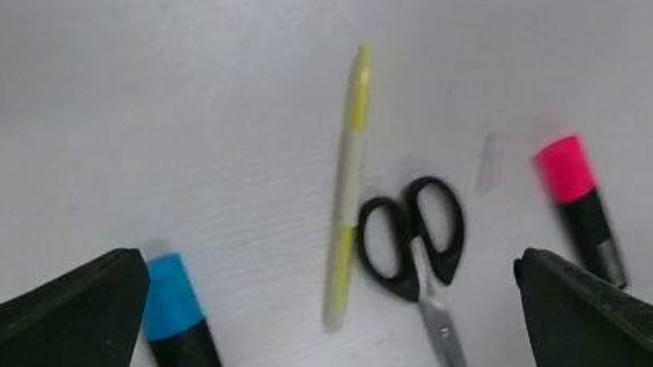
If the pink-capped marker located at (570, 183) and the blue-capped marker located at (176, 327) swapped places, on which side of the pink-capped marker located at (570, 183) would the blue-capped marker located at (176, 327) then be in the image, right or left?
(A) left (B) right
Answer: B
If x increases rightward in the image, is the image x of the pink-capped marker located at (570, 183) minus the image x of the blue-capped marker located at (176, 327) positive or negative?
(A) negative (B) positive
Answer: B
